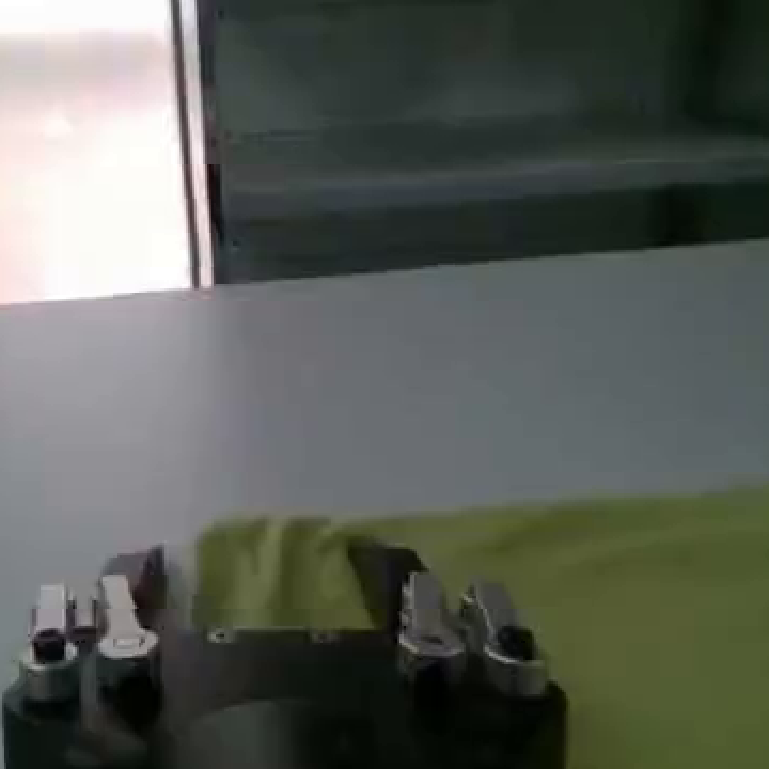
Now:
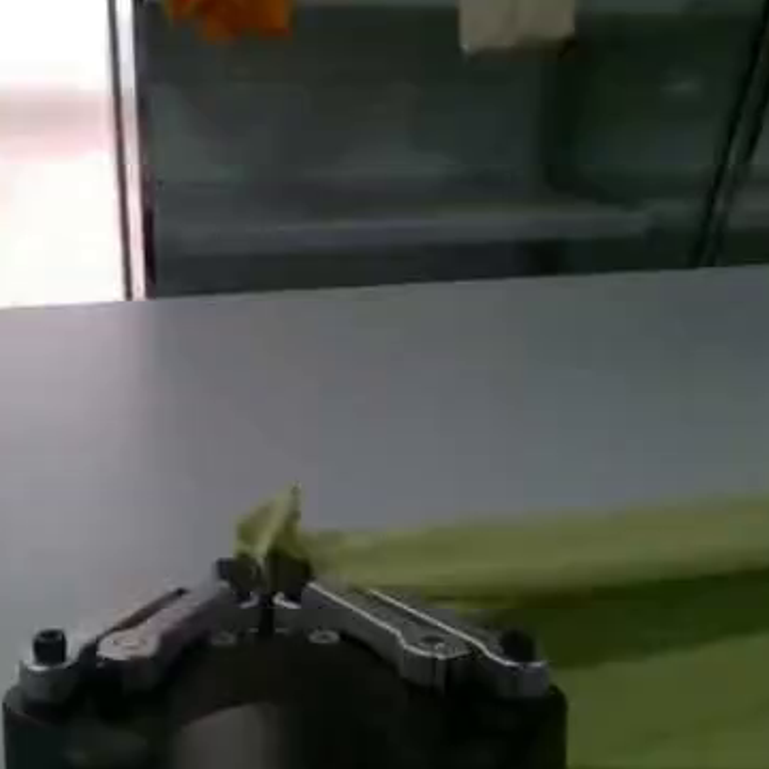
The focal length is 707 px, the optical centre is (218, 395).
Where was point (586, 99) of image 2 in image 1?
[744, 6]
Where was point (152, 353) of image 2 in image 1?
[218, 370]
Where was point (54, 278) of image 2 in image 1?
[115, 245]
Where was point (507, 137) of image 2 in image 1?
[636, 63]
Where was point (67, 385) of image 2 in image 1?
[97, 425]
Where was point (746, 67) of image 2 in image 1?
out of view
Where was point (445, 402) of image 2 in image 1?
[671, 457]
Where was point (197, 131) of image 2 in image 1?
[269, 73]
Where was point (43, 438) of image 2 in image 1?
[54, 526]
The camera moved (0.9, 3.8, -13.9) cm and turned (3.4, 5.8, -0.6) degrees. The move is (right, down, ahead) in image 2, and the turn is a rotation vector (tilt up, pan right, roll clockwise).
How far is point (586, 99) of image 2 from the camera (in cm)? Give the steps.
Match in image 1: (744, 6)
Lens distortion: small
Without the rotation = (744, 6) rotated by (-3.4, -5.8, 0.6) degrees = (631, 86)
Disparity in x = 631 - 586 = 45 px
Pixels from centre = 631 - 218 = 413 px
Depth = (focal length · move right - pixels from centre · move ahead) / disparity = (707 · 0.9 - 413 · (-13.9)) / 45 = (636.3 - (-5740.7)) / 45 = 6377 / 45 = 141.7 cm
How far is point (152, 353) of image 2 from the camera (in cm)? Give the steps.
Match in image 1: (218, 370)
Lens distortion: small
Without the rotation = (218, 370) rotated by (-3.4, -5.8, 0.6) degrees = (146, 412)
Disparity in y = 412 - 353 = 59 px
Pixels from centre = 412 - 395 = 17 px
Depth = (focal length · move down - pixels from centre · move ahead) / disparity = (707 · 3.8 - 17 · (-13.9)) / 59 = (2686.6 - (-236.3)) / 59 = 2922.9 / 59 = 49.5 cm
